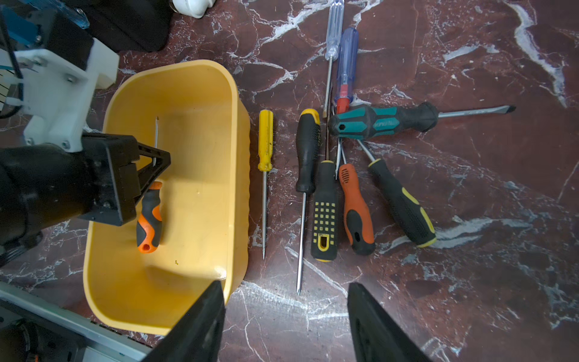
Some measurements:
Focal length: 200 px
Q: Suppose a straight sweep across the picture passes the orange-and-black rubber-handled screwdriver near [356, 211] and then the yellow-handled screwdriver near [266, 115]. Does it end on the right or left side?
A: left
Q: For someone facing the lens head-on, which arm, left or right, could reach the shallow yellow plastic storage box near [141, 289] without crossing their body?
A: right
Q: With left and right reversed by mistake, which of the yellow-handled screwdriver near [266, 115] or the orange-and-black rubber-handled screwdriver near [356, 211] would be picked as 'the one on the right'?
A: the yellow-handled screwdriver
